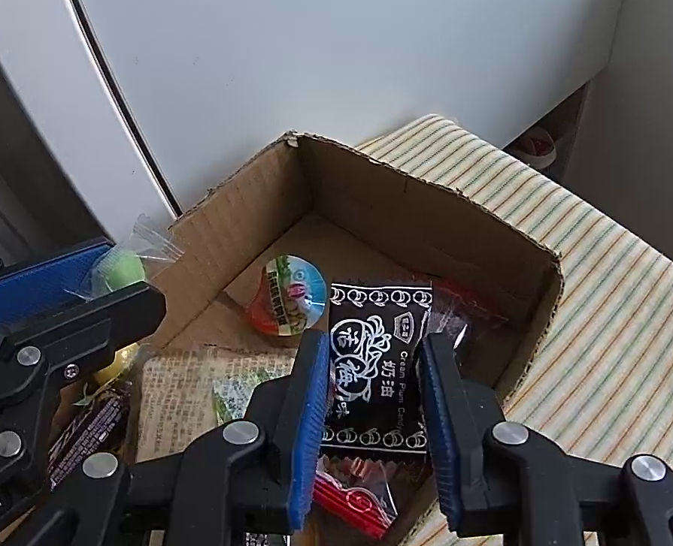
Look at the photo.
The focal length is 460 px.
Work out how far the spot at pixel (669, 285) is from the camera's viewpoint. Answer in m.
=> 0.223 meters
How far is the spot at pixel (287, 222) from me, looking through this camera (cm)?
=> 27.9 centimeters
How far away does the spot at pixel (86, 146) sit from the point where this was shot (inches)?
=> 7.4 inches
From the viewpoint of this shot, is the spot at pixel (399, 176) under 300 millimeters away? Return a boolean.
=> true
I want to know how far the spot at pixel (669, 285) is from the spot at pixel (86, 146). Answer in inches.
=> 12.7 inches
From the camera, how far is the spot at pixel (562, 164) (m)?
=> 0.734 meters
